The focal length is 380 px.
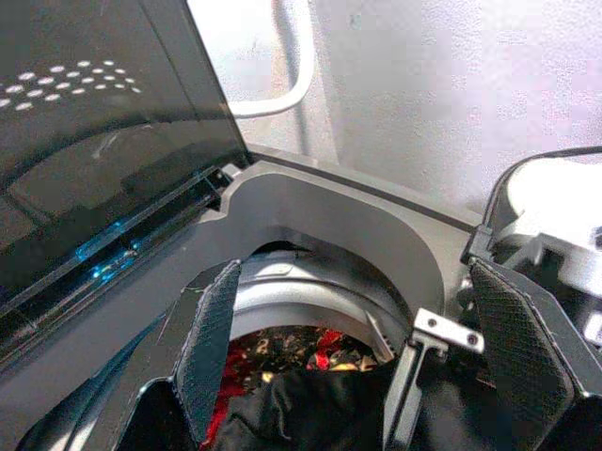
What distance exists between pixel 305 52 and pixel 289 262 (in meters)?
0.29

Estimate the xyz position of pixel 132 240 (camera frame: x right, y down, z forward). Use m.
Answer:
(-0.158, 0.019, 0.352)

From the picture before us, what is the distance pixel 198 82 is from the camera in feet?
1.21

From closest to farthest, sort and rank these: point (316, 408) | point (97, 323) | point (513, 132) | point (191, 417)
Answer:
1. point (191, 417)
2. point (97, 323)
3. point (316, 408)
4. point (513, 132)

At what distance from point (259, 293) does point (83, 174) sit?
0.780 ft

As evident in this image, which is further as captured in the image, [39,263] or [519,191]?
[39,263]

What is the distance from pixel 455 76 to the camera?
1.917ft

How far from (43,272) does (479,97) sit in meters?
0.61

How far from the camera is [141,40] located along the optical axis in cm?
32.4

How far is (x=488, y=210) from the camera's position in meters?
0.23

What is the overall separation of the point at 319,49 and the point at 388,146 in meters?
0.22

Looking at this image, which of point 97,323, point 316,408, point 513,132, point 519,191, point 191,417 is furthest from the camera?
point 513,132

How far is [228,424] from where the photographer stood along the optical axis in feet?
1.36

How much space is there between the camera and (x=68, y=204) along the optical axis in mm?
316

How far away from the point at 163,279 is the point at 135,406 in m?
0.33

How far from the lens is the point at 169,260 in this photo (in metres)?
0.37

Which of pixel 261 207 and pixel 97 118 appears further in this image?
pixel 261 207

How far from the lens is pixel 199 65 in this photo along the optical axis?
0.37m

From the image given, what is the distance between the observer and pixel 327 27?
0.67 meters

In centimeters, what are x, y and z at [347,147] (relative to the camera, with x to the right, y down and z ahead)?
(9.7, -15.3, 78.5)

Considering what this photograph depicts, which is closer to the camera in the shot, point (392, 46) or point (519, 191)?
point (519, 191)

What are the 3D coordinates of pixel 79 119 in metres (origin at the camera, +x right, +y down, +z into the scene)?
(-0.181, -0.082, 0.308)

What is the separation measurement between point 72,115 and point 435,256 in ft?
1.02
